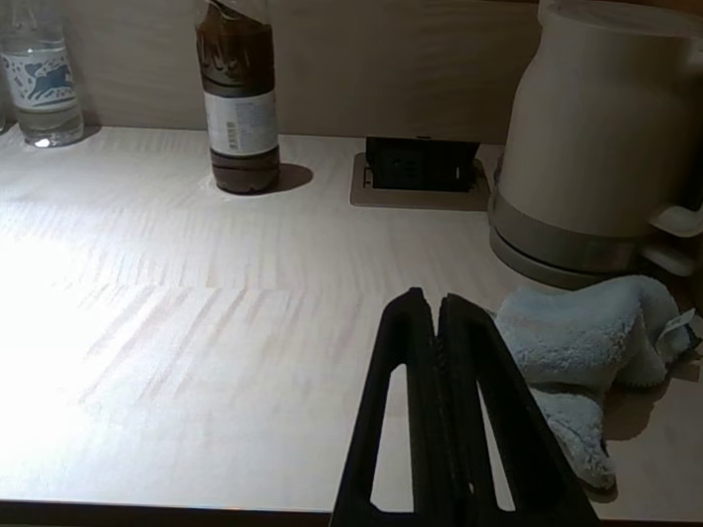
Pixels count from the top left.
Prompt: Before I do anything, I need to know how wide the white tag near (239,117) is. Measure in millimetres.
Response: 60 millimetres or so.

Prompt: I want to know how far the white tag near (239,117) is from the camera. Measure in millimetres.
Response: 560 millimetres from the camera.

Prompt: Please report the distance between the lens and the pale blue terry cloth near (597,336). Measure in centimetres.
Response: It's 35.0 centimetres away.

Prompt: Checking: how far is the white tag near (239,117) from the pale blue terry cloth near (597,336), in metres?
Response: It's about 0.375 metres.

